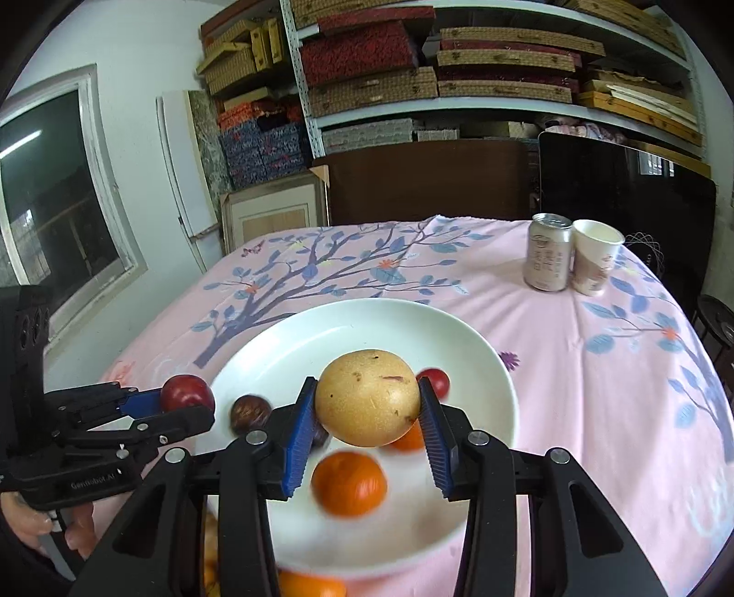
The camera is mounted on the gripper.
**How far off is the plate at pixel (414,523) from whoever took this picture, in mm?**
141 mm.

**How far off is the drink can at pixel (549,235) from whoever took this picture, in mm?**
277 mm.

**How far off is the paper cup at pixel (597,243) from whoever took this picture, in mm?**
243 mm.

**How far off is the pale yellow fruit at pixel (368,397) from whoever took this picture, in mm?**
98 mm.

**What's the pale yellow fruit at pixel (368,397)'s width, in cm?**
4.1 cm.

